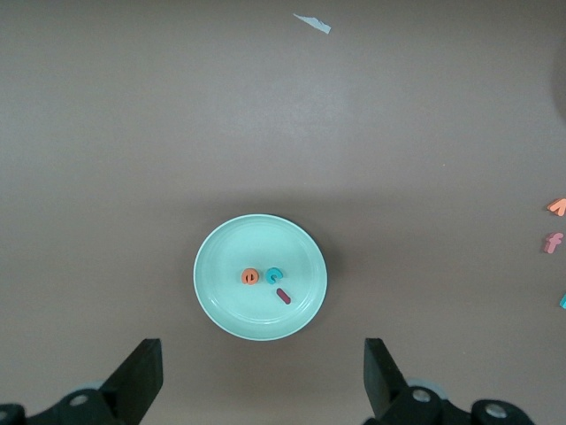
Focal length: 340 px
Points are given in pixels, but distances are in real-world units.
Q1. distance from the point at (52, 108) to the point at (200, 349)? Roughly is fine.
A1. 43 centimeters

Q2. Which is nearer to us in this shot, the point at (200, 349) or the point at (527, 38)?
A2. the point at (527, 38)

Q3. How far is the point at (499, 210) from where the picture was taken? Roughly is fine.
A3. 50 centimeters

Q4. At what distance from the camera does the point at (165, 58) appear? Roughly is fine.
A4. 47 centimeters

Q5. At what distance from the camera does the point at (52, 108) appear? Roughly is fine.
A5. 49 centimeters

